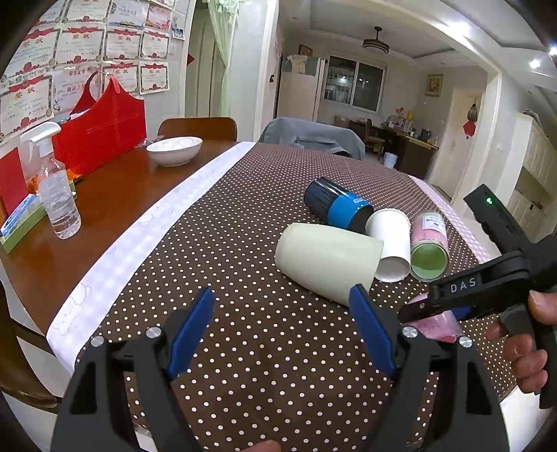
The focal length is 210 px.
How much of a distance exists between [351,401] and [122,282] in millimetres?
276

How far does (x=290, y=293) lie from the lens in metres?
0.233

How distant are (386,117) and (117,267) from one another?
5.556 m

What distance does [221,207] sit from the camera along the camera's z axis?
0.365 m

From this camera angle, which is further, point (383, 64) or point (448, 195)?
point (383, 64)

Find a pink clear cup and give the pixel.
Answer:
(437, 323)

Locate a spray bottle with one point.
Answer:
[56,195]

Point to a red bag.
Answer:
(101, 129)

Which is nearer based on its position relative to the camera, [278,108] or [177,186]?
[177,186]

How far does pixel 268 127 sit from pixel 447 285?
100.1 cm

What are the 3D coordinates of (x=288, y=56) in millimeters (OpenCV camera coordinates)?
(137, -3091, 2800)

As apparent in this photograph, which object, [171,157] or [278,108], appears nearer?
[171,157]

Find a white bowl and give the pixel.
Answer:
(174,150)

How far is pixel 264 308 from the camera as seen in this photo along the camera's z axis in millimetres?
213

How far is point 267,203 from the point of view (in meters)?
0.392

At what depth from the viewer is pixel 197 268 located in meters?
0.245

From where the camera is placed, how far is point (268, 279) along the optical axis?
247 millimetres

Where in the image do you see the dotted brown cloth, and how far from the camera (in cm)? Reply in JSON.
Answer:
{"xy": [244, 243], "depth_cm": 29.2}

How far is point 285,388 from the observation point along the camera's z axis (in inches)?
5.68

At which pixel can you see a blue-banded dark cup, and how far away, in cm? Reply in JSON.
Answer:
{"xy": [338, 205], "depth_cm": 30.8}

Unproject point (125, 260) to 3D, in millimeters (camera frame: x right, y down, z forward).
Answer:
(-209, 37, 233)

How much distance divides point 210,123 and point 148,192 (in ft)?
2.150

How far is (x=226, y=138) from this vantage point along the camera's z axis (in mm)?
894
